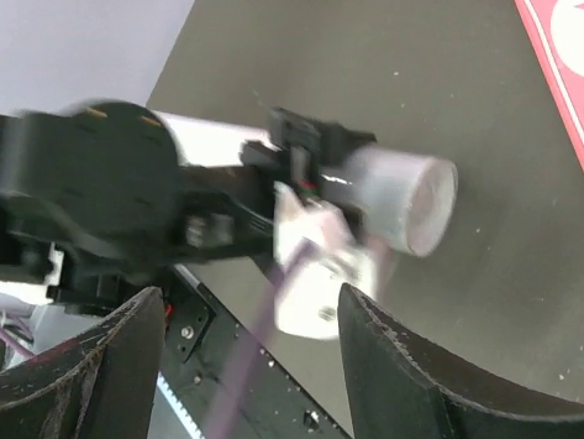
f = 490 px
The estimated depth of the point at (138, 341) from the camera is 4 inches.
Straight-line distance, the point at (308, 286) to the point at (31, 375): 6 inches.
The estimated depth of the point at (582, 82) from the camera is 13 inches.
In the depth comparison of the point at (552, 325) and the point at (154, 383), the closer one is the point at (154, 383).
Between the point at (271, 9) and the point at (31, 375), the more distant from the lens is the point at (271, 9).
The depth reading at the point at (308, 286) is 8 inches.
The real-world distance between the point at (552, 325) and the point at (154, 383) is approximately 11 inches.
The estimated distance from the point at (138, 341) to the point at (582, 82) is 13 inches.
